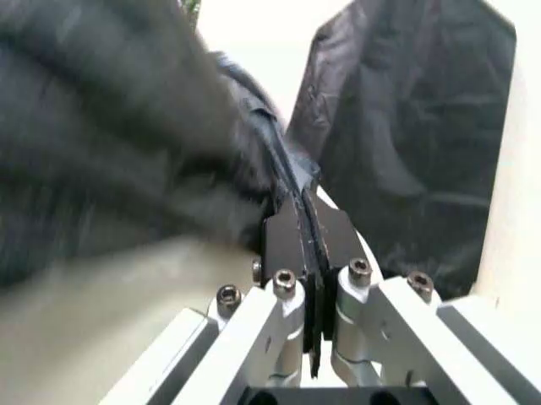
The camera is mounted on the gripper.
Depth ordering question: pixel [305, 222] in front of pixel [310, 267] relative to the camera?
no
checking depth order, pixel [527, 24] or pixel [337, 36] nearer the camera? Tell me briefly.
Pixel [527, 24], it seems.
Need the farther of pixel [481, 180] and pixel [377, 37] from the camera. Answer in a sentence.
I'd go with pixel [377, 37].
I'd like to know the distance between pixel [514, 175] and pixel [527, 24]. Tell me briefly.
Approximately 14.8 centimetres.
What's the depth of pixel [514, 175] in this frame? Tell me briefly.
Depth: 35.6 centimetres.
